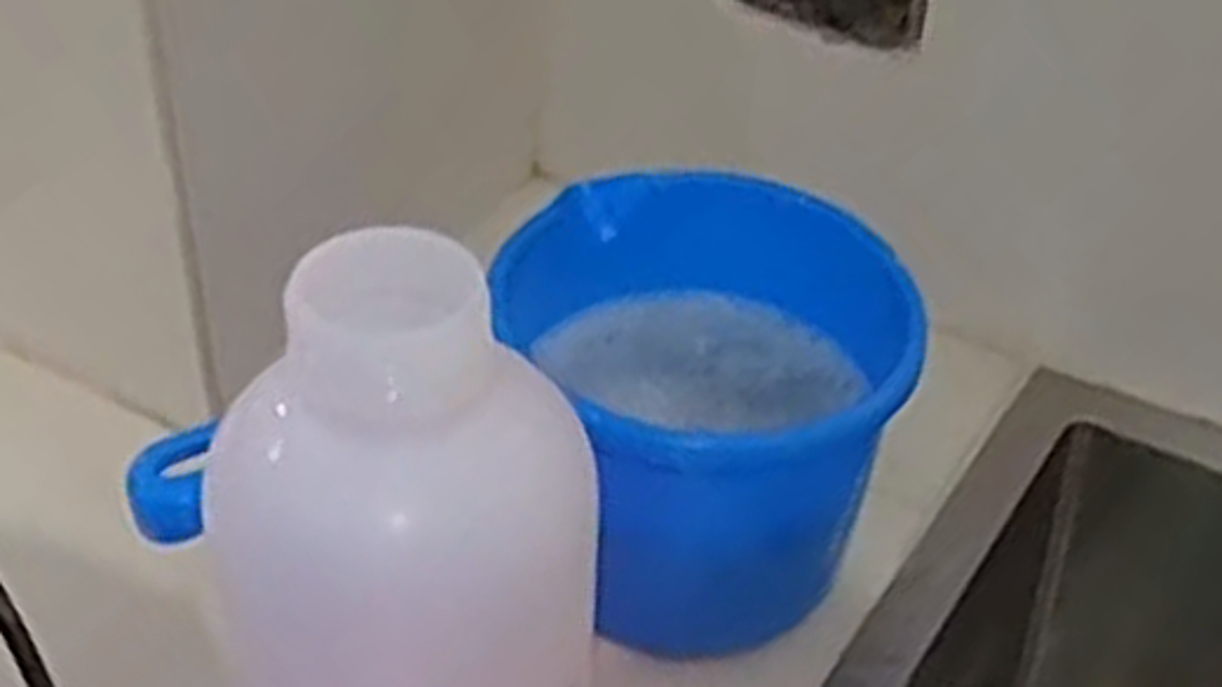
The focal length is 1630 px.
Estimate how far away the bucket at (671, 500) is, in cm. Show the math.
Endpoints: (708, 172), (708, 660)
Actual size ≈ 16.7 cm
Size in pixels = 660 − 172 = 488 px
Distance from the camera = focal length × actual size ÷ size in pixels = 1630 × 16.7 ÷ 488 = 55.8 cm
